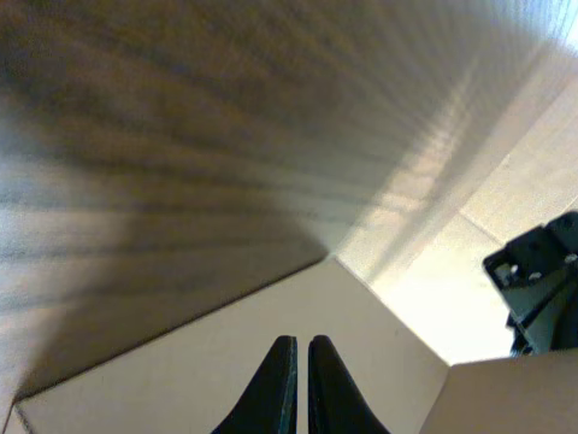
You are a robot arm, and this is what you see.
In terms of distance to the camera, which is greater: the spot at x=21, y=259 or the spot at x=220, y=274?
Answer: the spot at x=220, y=274
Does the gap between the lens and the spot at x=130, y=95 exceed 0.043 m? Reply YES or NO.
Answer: YES
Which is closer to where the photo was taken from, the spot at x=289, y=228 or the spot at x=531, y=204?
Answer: the spot at x=289, y=228
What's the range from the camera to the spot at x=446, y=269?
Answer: 0.993 m
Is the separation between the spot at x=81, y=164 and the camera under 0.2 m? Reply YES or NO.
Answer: YES
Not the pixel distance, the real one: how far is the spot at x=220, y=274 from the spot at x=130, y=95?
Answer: 0.098 m
